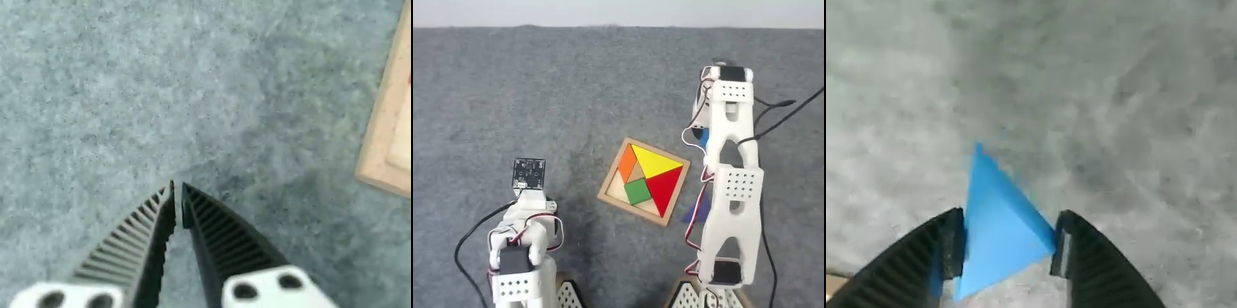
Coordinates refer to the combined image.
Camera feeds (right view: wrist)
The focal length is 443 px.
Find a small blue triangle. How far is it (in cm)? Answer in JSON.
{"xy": [996, 208], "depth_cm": 11.5}
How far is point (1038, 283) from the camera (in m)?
0.155
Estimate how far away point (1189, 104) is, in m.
0.119
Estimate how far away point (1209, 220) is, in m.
0.138
